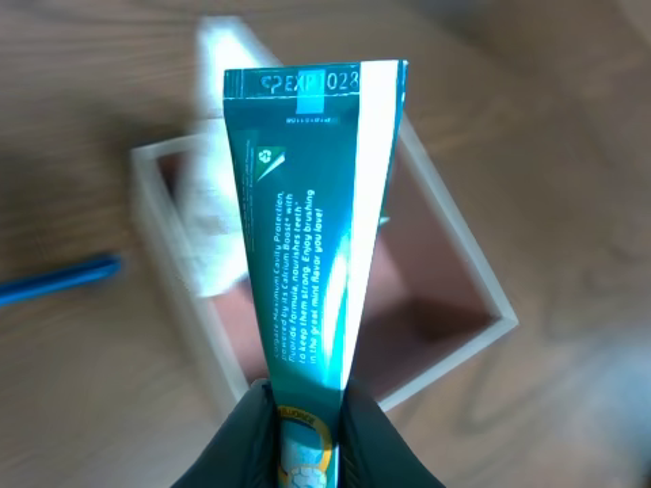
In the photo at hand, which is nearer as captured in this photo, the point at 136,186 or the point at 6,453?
the point at 6,453

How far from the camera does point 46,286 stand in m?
0.274

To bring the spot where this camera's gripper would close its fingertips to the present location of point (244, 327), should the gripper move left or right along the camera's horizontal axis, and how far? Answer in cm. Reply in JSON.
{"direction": "left", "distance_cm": 5.3}

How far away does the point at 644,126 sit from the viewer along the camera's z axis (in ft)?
2.175

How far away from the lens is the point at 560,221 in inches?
20.16

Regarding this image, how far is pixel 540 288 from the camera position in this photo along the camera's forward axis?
46.2cm

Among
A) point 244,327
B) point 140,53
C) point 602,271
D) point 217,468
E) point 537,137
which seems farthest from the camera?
point 537,137

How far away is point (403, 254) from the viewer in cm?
37.9

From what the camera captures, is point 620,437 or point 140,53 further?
point 620,437

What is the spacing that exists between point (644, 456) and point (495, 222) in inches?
10.33

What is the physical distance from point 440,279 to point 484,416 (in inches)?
5.13

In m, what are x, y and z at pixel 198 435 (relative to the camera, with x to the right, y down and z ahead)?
(-0.085, 0.128, 0.287)

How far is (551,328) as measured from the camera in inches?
17.66

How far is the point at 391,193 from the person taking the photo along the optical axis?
0.367m

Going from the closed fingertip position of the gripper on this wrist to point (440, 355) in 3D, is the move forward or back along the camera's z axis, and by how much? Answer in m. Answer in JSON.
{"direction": "forward", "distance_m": 0.213}

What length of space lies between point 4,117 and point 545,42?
0.668m

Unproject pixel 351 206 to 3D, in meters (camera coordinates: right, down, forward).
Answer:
(0.004, -0.006, 0.071)

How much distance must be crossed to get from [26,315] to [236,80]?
0.277 meters

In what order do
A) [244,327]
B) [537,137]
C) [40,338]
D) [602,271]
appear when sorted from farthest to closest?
1. [537,137]
2. [602,271]
3. [244,327]
4. [40,338]

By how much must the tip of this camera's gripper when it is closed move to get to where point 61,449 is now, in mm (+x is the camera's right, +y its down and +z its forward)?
(-152, 90, 159)

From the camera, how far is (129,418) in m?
0.274

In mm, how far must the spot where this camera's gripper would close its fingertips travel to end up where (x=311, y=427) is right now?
17

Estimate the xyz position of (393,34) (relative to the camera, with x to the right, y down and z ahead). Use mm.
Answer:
(78, -243, 514)

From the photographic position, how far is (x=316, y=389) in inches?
3.05

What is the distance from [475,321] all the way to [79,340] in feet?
0.910

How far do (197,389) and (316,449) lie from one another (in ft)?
0.794

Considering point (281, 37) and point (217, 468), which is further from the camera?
point (281, 37)
